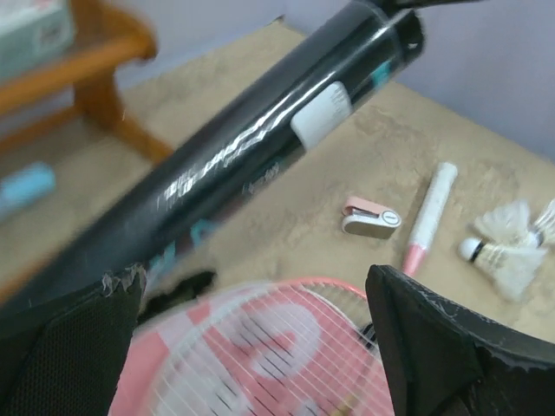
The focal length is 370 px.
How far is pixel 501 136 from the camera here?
2.046 ft

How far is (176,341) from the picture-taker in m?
0.306

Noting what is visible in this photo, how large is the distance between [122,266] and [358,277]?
0.810 ft

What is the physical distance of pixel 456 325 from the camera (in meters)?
0.090

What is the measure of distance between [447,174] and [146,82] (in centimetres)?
44.8

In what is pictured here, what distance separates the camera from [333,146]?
0.533 meters

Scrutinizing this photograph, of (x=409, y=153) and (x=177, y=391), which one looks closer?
(x=177, y=391)

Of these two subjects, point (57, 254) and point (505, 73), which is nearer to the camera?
point (57, 254)

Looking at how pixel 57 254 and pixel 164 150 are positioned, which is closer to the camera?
pixel 57 254

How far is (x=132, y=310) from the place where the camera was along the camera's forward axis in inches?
5.26

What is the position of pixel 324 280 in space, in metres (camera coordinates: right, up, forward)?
(0.046, -0.070, 0.359)

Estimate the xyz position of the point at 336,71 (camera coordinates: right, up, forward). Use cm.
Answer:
(4.0, 9.2, 25.2)

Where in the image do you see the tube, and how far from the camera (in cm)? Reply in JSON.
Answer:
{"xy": [256, 147], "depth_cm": 24.9}

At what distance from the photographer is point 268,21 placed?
0.757 meters

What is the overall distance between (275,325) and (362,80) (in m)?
0.216

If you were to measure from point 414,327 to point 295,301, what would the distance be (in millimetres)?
249

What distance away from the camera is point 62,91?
28.9cm

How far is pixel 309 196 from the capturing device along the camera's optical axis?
18.25 inches
